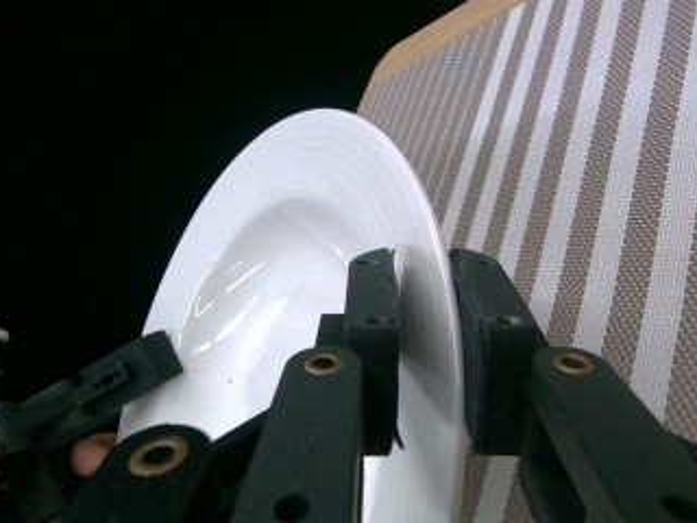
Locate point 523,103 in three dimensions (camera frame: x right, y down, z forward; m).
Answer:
(0.093, -0.084, 0.244)

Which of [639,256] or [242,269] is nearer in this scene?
[639,256]

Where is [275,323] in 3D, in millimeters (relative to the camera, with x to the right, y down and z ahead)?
(-31, 27, 206)

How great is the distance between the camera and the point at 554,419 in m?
0.058

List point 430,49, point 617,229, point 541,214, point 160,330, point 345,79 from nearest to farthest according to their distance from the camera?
point 617,229 → point 541,214 → point 160,330 → point 430,49 → point 345,79

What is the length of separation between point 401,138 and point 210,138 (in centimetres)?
70.6

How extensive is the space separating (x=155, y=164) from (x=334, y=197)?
0.852 metres

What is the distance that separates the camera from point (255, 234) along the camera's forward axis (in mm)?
206

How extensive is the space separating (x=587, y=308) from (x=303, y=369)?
0.444 feet

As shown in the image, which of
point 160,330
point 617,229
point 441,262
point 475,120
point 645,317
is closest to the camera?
point 441,262

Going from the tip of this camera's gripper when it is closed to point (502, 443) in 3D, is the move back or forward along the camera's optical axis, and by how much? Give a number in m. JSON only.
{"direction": "back", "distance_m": 0.037}

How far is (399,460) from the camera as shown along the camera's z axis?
0.090 meters

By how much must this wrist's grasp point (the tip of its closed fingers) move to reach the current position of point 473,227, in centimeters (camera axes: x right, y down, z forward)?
(4.6, -2.3, 12.3)

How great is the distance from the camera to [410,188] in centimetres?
10.3

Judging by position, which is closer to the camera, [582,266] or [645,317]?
[645,317]

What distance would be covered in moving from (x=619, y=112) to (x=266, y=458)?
0.205 meters

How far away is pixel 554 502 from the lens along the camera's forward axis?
6.3 cm

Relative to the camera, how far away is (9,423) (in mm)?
194

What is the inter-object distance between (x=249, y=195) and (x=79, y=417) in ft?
0.390

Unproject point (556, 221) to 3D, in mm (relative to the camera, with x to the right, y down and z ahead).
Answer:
(88, -17, 194)

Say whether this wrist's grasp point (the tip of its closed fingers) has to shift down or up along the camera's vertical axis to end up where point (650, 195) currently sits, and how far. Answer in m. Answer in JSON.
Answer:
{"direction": "up", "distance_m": 0.031}

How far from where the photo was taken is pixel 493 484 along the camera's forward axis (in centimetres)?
16.6

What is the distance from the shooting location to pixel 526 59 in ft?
0.850

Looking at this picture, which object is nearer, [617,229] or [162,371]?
[617,229]

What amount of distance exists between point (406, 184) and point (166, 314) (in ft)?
0.557

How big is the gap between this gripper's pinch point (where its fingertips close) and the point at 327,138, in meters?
0.073

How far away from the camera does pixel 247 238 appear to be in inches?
8.27
